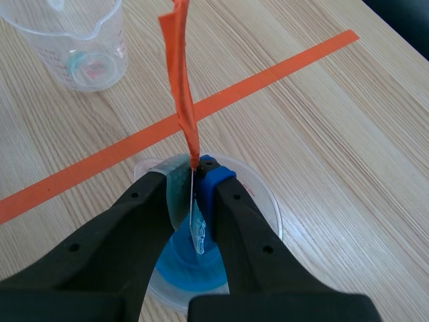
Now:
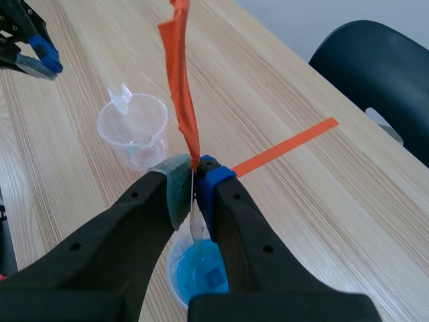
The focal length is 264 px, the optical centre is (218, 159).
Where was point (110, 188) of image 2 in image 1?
[41, 117]
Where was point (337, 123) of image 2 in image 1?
[357, 38]
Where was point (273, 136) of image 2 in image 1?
[276, 51]
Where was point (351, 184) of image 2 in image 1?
[377, 114]
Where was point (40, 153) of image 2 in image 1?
out of view
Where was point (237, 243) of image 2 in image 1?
on the gripper
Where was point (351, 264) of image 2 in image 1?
[381, 215]
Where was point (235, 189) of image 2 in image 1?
on the gripper
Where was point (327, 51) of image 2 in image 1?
out of view
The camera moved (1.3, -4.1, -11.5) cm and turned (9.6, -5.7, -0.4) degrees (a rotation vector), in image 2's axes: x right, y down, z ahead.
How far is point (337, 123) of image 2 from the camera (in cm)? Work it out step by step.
Same point in image 1: (357, 38)
Lens distortion: small
Without the rotation = (357, 38) rotated by (-9.6, 5.7, 0.4) degrees = (383, 84)
Shift in x = 383 - 337 = 46 px
Pixels from centre = 383 - 218 = 165 px
Depth = (focal length * move right - pixels from centre * move ahead) / shift = (264 * 1.3 - 165 * (-11.5)) / 46 = (343.2 - (-1897.5)) / 46 = 2240.7 / 46 = 48.7 cm
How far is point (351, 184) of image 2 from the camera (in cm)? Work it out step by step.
Same point in image 1: (377, 114)
Lens distortion: small
Without the rotation = (377, 114) rotated by (-9.6, 5.7, 0.4) degrees = (413, 158)
Shift in x = 413 - 351 = 62 px
Pixels from centre = 413 - 218 = 195 px
Depth = (focal length * move right - pixels from centre * move ahead) / shift = (264 * 1.3 - 195 * (-11.5)) / 62 = (343.2 - (-2242.5)) / 62 = 2585.7 / 62 = 41.7 cm
